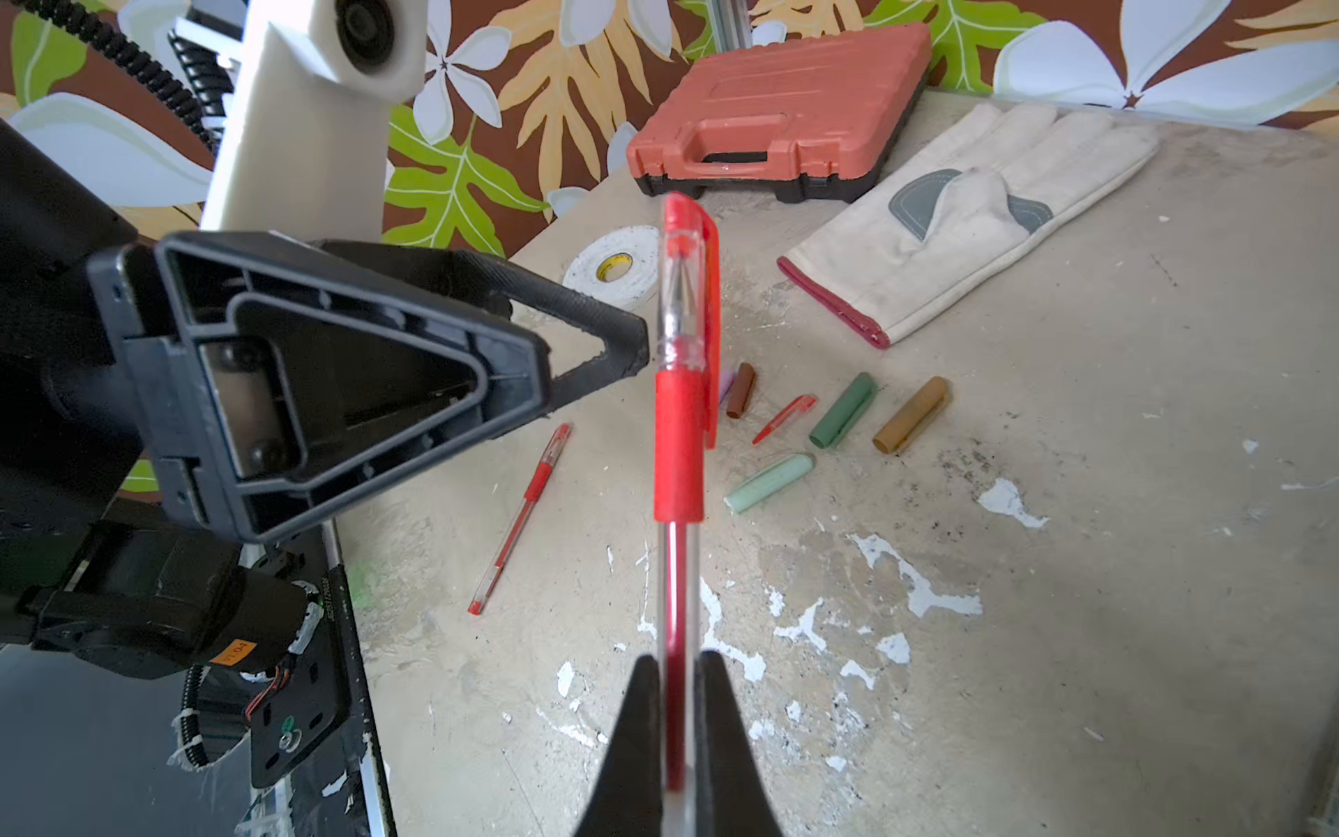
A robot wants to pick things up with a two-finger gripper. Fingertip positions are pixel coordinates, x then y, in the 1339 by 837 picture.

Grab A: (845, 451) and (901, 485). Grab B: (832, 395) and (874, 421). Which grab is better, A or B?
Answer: B

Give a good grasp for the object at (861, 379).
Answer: [[829, 396], [869, 428]]

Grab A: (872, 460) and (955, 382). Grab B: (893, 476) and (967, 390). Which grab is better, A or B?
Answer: A

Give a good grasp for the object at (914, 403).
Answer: [[863, 460], [962, 382]]

